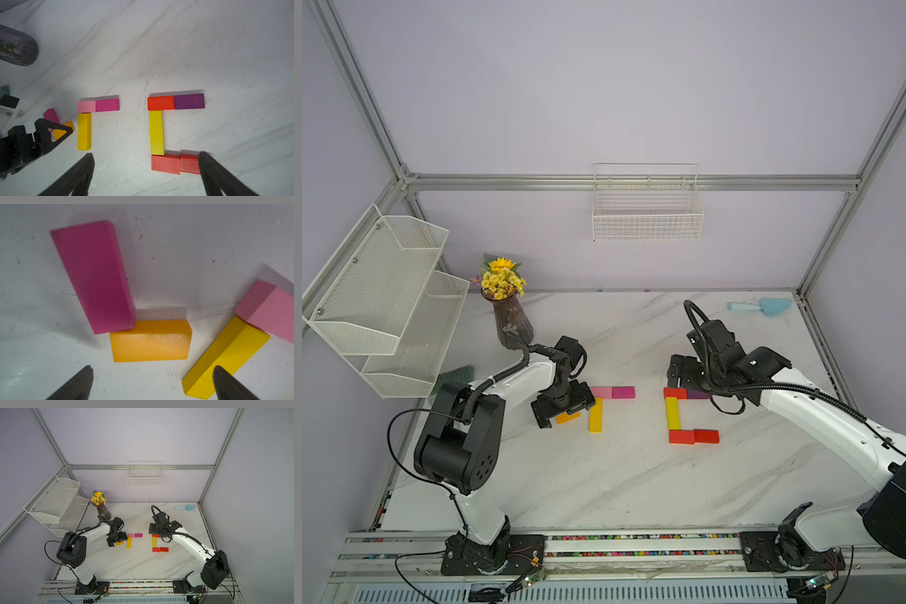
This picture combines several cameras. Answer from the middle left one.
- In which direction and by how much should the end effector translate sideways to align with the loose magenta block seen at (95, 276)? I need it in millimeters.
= left 32
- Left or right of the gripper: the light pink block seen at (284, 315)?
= right
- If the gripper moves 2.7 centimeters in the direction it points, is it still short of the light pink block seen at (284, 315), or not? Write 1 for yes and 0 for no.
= 0
